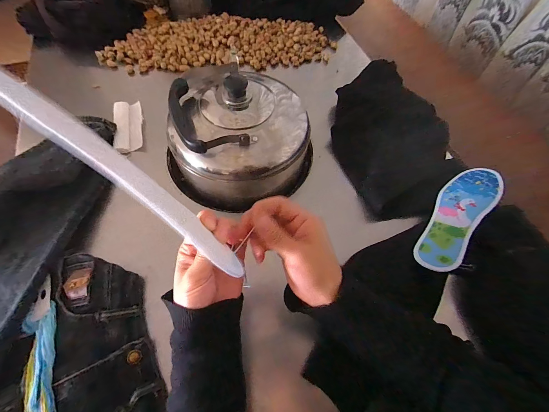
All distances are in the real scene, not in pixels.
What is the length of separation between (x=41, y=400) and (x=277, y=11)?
40.77 inches

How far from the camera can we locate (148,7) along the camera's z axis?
73.3cm

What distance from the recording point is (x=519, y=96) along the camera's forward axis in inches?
34.01

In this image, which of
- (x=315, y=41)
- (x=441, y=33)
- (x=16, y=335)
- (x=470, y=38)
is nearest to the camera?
(x=16, y=335)

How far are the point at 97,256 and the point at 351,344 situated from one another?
0.395m

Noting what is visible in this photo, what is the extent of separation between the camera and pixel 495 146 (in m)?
1.064

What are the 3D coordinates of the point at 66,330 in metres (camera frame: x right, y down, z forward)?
(-0.266, 0.159, 0.324)

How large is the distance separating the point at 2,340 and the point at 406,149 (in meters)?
0.686

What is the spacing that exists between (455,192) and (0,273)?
0.742 m

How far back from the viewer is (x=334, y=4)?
770 millimetres

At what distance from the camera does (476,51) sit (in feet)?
3.255

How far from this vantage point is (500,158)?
1.088 metres

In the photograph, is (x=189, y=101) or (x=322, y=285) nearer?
(x=322, y=285)

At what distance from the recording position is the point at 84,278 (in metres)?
0.350

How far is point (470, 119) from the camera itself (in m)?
1.127

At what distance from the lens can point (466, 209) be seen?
0.417 metres

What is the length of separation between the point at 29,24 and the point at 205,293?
0.889m

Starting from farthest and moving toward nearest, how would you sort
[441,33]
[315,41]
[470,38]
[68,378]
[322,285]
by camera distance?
[441,33], [470,38], [315,41], [68,378], [322,285]

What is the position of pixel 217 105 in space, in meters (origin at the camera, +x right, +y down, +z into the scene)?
(-0.105, -0.187, 0.472)

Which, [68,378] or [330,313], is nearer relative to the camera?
[68,378]

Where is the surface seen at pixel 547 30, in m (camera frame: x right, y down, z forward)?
(0.826, -0.530, 0.767)

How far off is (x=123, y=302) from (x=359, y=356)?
0.341 m

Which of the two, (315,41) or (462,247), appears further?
(315,41)
